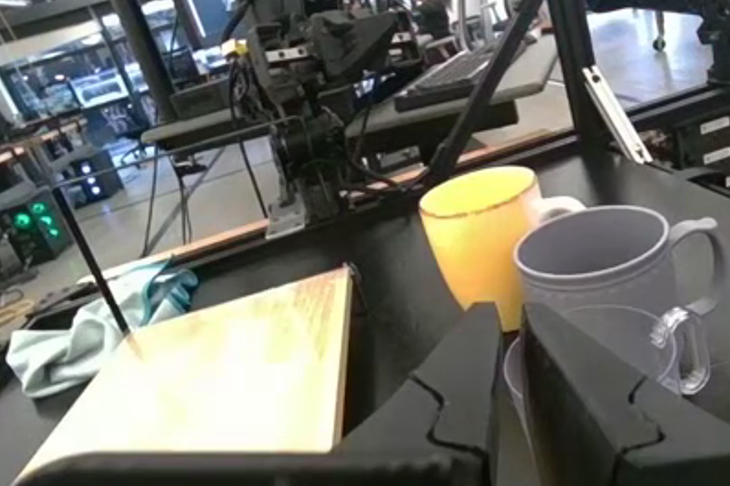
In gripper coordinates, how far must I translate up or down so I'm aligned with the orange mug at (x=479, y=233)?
It's 0.081 m down.
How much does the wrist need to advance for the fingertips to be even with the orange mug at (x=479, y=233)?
That'd be 0.271 m.
